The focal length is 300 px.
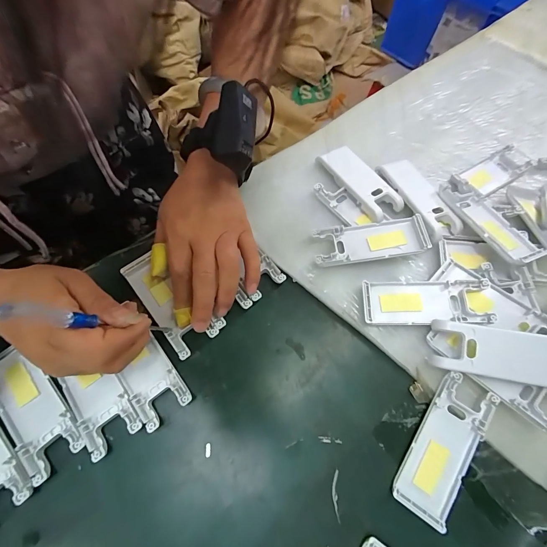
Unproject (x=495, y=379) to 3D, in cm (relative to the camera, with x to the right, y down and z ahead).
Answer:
(17.5, 8.4, 23.5)

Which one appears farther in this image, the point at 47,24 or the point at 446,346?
the point at 446,346

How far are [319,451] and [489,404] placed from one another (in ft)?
0.46

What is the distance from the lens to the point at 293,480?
0.23 meters

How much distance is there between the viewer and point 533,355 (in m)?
0.23

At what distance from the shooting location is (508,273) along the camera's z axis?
281 mm

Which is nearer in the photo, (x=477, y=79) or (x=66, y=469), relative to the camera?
(x=66, y=469)

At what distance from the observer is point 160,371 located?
0.834 ft

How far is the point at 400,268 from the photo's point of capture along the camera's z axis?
30.0 cm

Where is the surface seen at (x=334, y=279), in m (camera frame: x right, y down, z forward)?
(0.059, 0.006, 0.287)

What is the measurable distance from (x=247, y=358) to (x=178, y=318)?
0.07 m

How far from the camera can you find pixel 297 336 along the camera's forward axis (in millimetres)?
273

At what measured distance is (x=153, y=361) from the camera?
0.26m

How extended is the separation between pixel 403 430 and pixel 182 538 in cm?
18.3

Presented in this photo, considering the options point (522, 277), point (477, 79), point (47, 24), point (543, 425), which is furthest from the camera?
point (477, 79)

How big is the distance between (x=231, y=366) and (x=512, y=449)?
237 mm

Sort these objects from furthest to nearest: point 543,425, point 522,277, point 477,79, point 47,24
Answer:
point 477,79, point 522,277, point 543,425, point 47,24

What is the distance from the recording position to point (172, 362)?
0.26m

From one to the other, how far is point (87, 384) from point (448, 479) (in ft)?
0.95

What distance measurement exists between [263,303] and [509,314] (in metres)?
0.22

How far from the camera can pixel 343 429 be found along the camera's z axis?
242mm

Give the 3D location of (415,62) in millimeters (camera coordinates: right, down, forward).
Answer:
(386, -577, 812)
